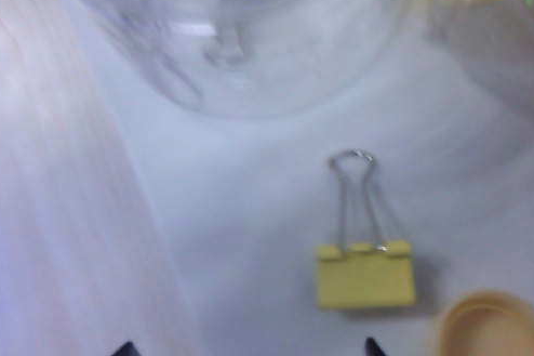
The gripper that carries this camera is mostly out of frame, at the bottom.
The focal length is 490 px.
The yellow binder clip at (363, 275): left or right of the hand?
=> right
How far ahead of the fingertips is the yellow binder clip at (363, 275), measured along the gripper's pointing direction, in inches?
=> 1.3
